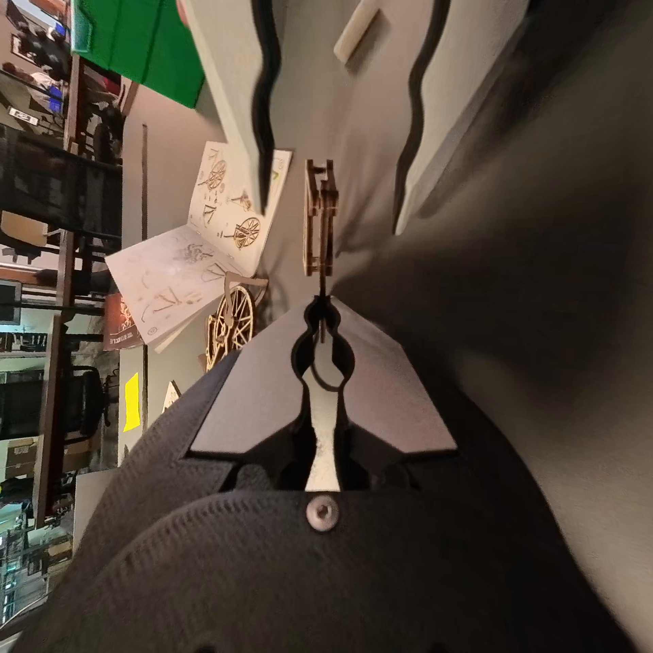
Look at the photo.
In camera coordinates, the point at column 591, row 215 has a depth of 8.3 cm.
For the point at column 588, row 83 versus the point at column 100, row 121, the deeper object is the point at column 100, row 121.
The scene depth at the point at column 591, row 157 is 8.4 cm.
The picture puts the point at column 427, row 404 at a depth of 7.6 cm.
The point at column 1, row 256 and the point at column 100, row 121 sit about 287.3 cm from each other.
